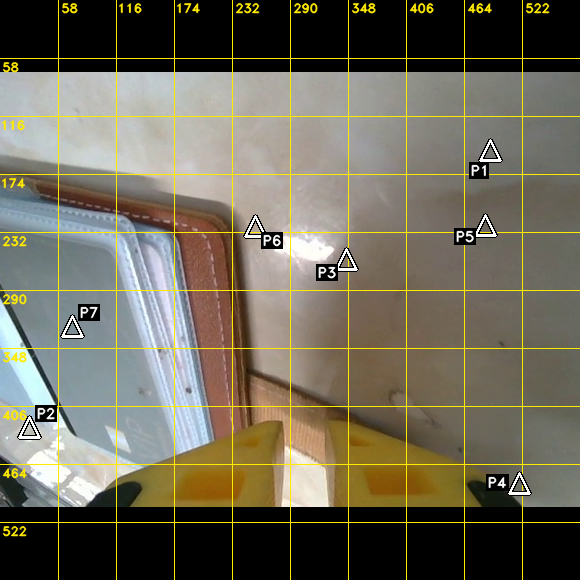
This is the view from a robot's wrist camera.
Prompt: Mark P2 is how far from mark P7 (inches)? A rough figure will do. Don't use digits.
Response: six inches

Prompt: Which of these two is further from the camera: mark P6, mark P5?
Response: mark P6

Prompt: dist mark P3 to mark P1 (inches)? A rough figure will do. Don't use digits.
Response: one inch

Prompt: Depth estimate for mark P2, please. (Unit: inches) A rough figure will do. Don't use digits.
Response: nine inches

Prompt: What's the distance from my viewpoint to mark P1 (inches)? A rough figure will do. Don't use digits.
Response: two inches

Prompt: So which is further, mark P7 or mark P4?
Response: mark P7

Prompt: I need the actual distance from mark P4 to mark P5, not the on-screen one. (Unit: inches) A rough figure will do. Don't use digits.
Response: two inches

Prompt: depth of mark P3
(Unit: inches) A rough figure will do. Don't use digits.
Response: three inches

